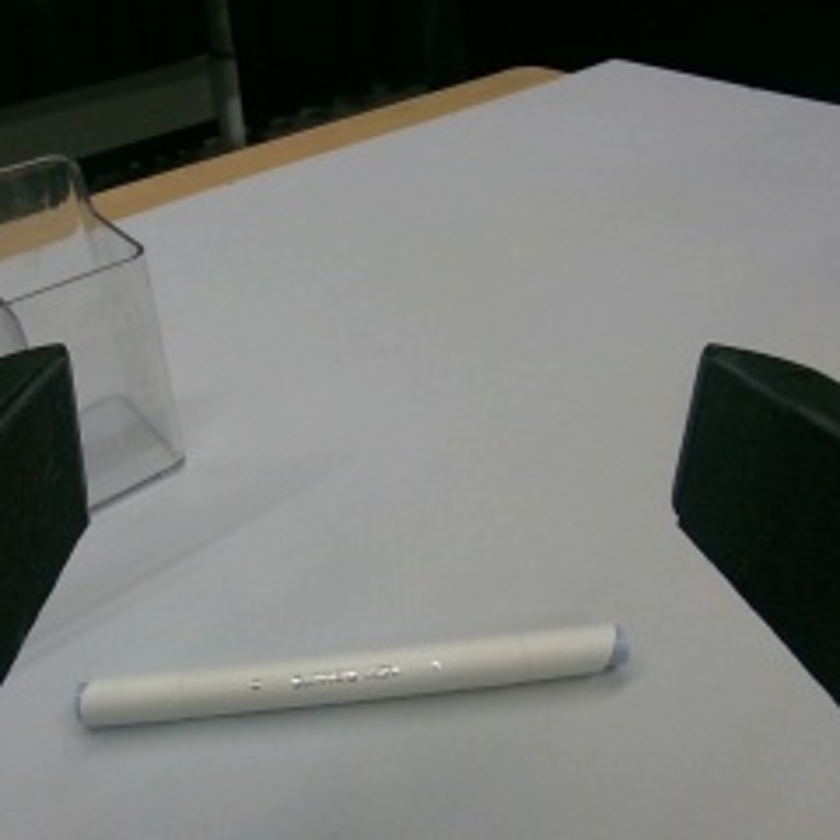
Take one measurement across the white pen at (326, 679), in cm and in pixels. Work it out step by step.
Physical size ≈ 14.8 cm
Endpoints: (77, 707), (624, 647)
Size in the image = √((624 - 77)² + (707 - 647)²) = 550 px
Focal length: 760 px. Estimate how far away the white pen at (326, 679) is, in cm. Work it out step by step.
Distance from the camera = focal length · physical size / size in the image = 760 · 14.8 / 550 = 20.5 cm
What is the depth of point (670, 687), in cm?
20.6
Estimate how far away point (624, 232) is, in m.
0.42
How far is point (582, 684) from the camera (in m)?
0.21
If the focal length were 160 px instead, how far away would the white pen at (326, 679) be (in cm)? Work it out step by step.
Distance from the camera = focal length · physical size / size in the image = 160 · 14.8 / 550 = 4.3 cm
